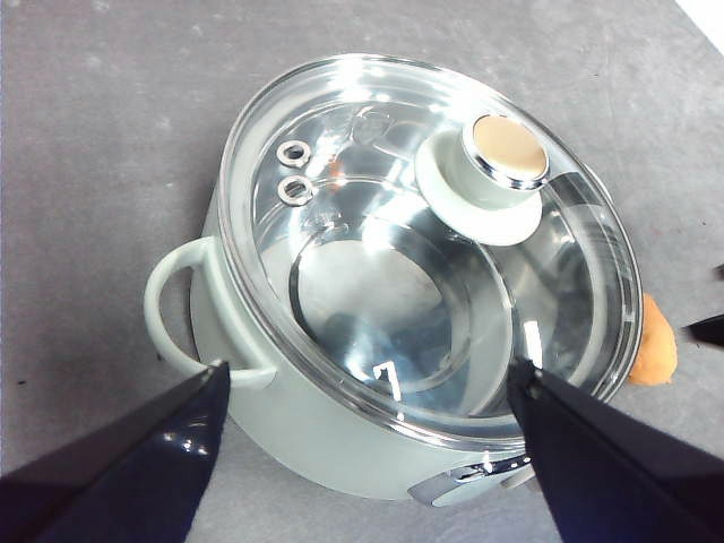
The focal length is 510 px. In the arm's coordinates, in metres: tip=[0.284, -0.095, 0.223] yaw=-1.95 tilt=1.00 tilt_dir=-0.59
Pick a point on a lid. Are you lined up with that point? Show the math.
Lid: at (405, 316)
Where the gripper would land, going straight down: (256, 519)
Gap right in the image: about 0.089 m
Gap up in the image: about 0.137 m
Image right, in the arm's axes = (cos(yaw), sin(yaw)) = (cos(-1.95), sin(-1.95)) = (-0.370, -0.929)
Image up, in the arm's axes = (-sin(yaw), cos(yaw)) = (0.929, -0.370)
Move = gap right * image right + gap up * image up = 0.089 * (-0.370, -0.929) + 0.137 * (0.929, -0.370) = (0.094, -0.133) m
Goal = tip + move = (0.284, -0.095) + (0.094, -0.133) = (0.378, -0.228) m
Length of the move = sqrt(0.094^2 + (-0.133)^2) = 0.163 m
Lined up (within 0.02 m)? 0.163 >= 0.02, so no
